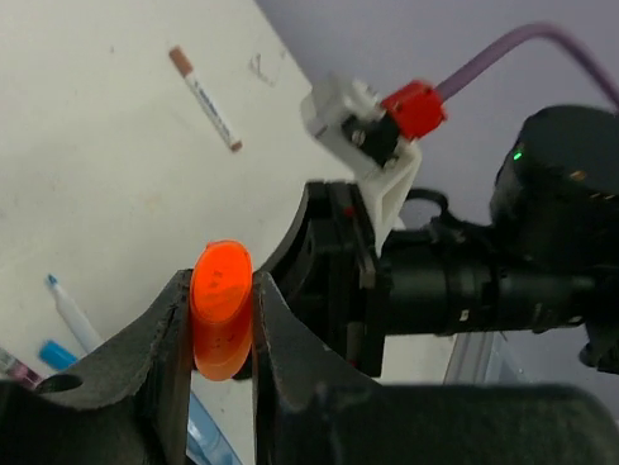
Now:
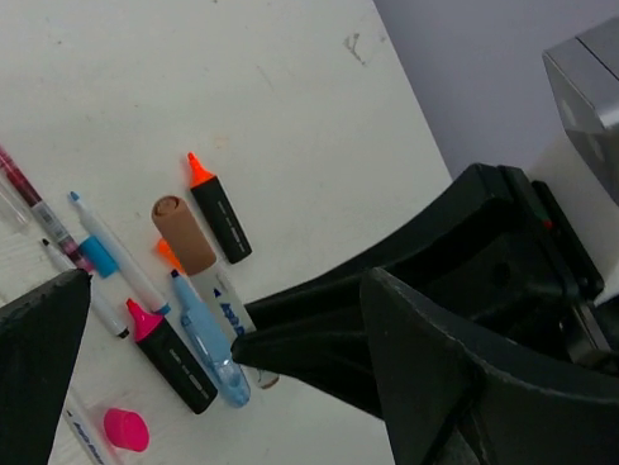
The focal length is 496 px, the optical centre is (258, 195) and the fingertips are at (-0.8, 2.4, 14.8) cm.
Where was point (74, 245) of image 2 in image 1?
[23, 369]
